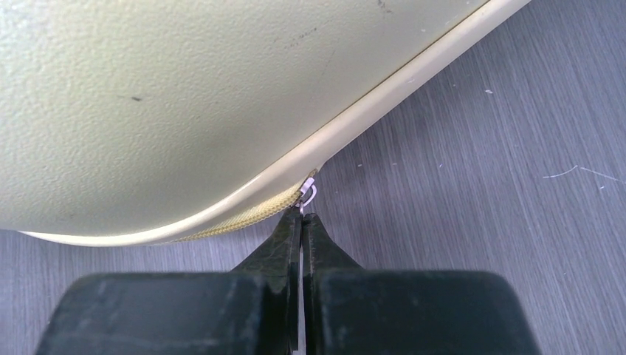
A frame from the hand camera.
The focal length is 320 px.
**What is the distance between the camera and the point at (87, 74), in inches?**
2.4 inches, roughly.

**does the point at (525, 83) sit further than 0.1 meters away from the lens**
yes

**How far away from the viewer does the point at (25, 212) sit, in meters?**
The point at (25, 212) sits about 0.083 meters away.

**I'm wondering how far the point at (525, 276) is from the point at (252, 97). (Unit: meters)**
Close to 0.251 meters.

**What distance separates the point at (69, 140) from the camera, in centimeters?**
Maybe 7.0 centimeters.

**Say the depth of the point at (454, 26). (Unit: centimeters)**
About 9.7 centimeters.

